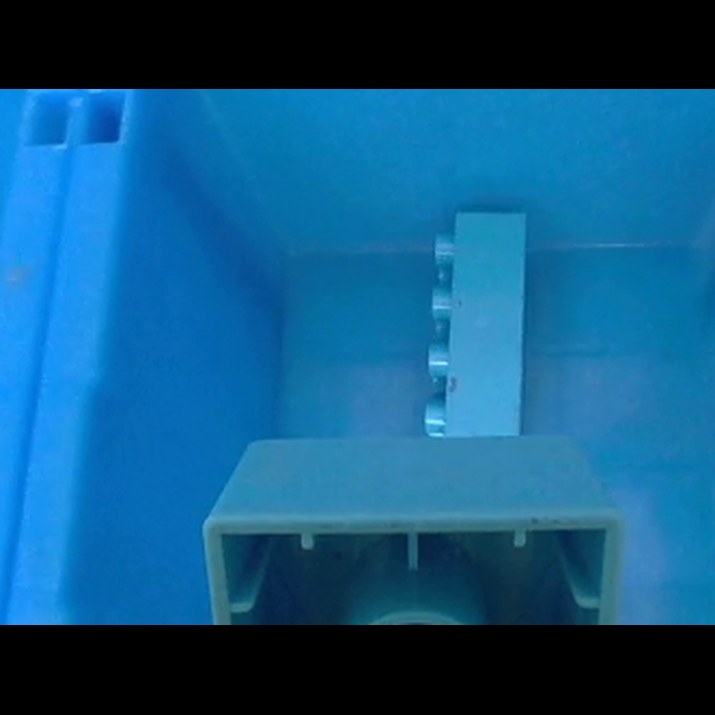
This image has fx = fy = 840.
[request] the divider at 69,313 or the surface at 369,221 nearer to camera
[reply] the divider at 69,313
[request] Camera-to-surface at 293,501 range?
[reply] 6.6 centimetres
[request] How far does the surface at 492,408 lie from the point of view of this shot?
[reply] 20.8 centimetres
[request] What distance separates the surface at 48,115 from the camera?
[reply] 16.5 centimetres
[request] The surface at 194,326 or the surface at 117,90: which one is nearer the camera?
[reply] the surface at 117,90
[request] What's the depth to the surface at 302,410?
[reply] 24.9 centimetres
